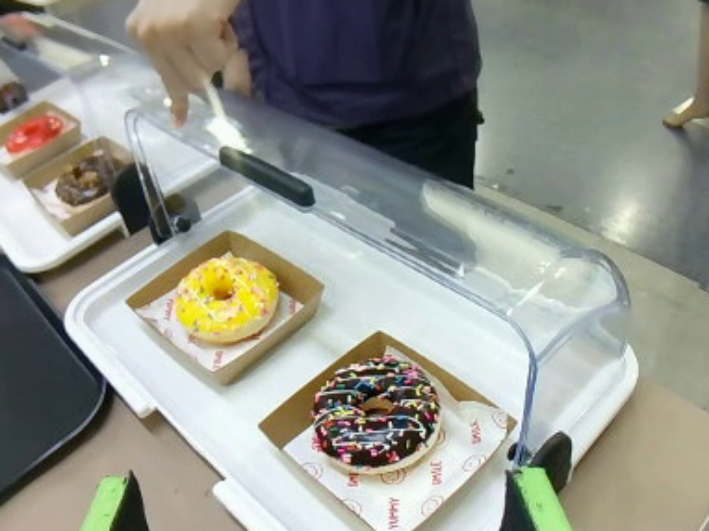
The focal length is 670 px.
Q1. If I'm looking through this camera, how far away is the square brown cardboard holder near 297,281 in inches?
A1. 23.8

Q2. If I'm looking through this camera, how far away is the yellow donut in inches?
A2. 24.0

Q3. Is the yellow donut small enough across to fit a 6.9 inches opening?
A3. Yes

